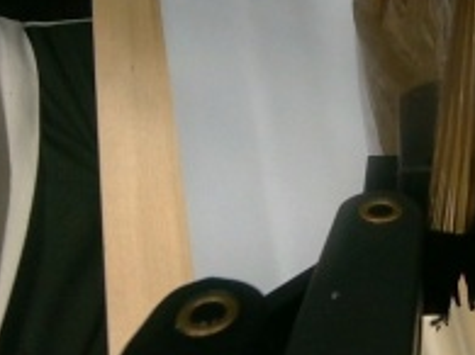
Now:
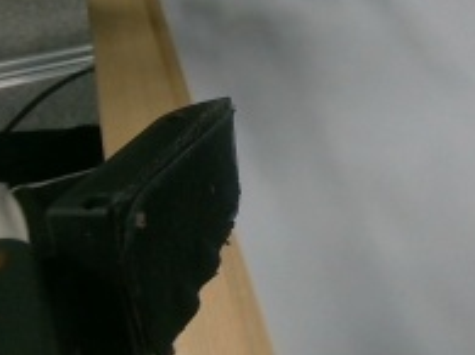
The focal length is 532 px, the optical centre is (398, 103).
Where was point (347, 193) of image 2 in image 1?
[254, 101]
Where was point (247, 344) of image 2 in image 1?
[172, 182]
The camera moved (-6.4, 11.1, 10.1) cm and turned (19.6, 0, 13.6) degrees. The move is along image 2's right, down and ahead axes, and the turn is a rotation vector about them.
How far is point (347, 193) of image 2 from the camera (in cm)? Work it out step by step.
In image 1: (254, 101)
Lens distortion: small
Without the rotation = (254, 101) rotated by (-19.6, 0, -13.6) degrees = (270, 326)
Disparity in y = 326 − 193 = 133 px
Pixels from centre = 326 − 103 = 223 px
Depth = (focal length × move down − pixels from centre × move ahead) / disparity = (532 × 11.1 − 223 × 10.1) / 133 = (5905.2 − 2252.3) / 133 = 3652.9 / 133 = 27.5 cm
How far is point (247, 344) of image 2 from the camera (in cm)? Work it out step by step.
In image 1: (172, 182)
Lens distortion: small
Without the rotation = (172, 182) rotated by (-19.6, 0, -13.6) degrees = (192, 447)
Disparity in y = 447 − 344 = 103 px
Pixels from centre = 447 − 103 = 344 px
Depth = (focal length × move down − pixels from centre × move ahead) / disparity = (532 × 11.1 − 344 × 10.1) / 103 = (5905.2 − 3474.4) / 103 = 2430.8 / 103 = 23.6 cm
